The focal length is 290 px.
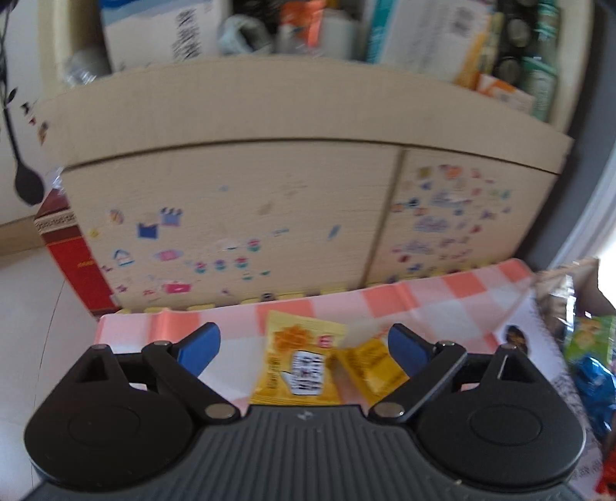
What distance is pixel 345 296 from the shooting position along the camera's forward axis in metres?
0.287

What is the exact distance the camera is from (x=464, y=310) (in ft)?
0.908

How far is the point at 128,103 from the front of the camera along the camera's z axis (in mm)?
133

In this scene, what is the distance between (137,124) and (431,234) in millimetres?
278

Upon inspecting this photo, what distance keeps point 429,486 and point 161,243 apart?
231mm

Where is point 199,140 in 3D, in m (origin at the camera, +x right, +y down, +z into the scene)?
(-0.067, -0.075, 0.164)

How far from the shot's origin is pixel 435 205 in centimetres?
24.8

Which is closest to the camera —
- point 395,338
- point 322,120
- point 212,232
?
point 395,338

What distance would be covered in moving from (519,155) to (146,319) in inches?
16.24

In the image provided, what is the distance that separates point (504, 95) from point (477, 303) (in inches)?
9.19

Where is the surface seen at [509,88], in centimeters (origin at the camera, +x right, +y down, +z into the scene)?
(21.4, -17.7, 20.1)

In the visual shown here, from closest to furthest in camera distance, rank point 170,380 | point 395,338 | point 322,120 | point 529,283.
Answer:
point 170,380
point 395,338
point 322,120
point 529,283

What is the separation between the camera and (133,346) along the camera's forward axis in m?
0.218

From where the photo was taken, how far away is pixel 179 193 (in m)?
0.187

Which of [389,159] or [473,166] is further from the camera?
[473,166]

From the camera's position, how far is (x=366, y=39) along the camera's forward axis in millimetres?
157

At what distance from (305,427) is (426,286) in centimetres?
28.4

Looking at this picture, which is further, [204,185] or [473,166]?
[473,166]

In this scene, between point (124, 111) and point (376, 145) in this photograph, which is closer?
point (124, 111)

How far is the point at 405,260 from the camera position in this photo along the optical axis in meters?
0.296

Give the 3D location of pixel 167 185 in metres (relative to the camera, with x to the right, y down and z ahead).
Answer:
(-0.096, -0.051, 0.180)

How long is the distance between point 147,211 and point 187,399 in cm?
17.0

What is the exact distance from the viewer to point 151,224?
0.198m
